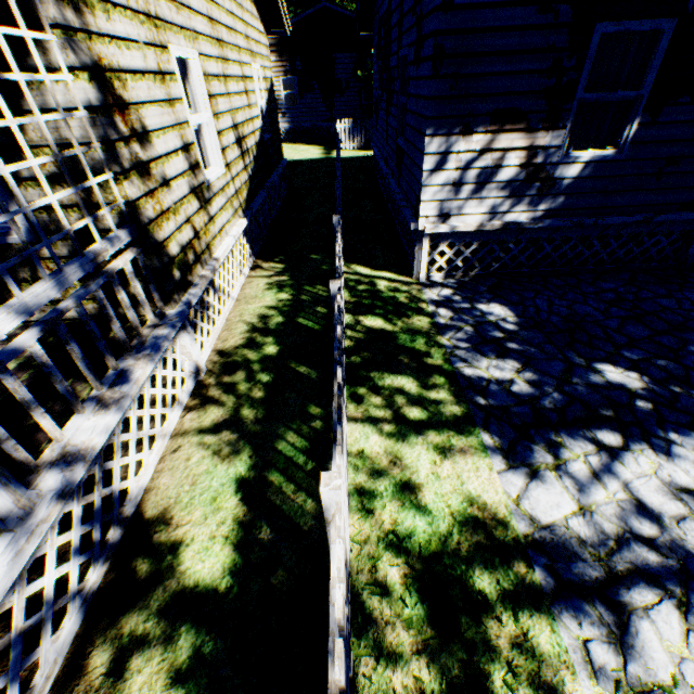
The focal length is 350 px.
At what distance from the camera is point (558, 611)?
251cm

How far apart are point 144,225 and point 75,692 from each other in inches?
147

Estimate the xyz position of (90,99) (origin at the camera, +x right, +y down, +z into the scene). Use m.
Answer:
(-2.11, -2.04, 2.85)

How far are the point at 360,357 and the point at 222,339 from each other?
221 centimetres

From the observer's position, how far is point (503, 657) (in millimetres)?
2314

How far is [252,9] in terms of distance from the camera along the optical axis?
27.9ft

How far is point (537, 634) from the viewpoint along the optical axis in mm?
2385

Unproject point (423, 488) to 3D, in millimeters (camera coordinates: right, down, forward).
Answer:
(729, 1350, 3311)

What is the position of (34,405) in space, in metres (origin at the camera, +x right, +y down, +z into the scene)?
(-2.08, 0.39, 2.30)

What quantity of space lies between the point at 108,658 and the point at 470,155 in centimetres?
690

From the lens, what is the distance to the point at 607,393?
4164 mm

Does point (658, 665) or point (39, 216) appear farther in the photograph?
point (39, 216)

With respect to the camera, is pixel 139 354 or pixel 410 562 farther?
pixel 139 354

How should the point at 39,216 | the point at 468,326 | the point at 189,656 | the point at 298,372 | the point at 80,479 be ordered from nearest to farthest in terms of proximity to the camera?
the point at 189,656 < the point at 80,479 < the point at 39,216 < the point at 298,372 < the point at 468,326

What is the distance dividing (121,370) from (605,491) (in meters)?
4.57

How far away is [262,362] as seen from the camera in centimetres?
493

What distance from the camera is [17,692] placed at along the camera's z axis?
2113 millimetres

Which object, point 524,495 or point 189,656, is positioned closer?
point 189,656

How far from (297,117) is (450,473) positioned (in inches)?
998

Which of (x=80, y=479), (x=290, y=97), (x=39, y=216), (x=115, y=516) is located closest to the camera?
(x=80, y=479)

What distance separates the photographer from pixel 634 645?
7.68ft

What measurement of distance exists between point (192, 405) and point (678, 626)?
4802 mm

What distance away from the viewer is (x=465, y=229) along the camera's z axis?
5.95 metres
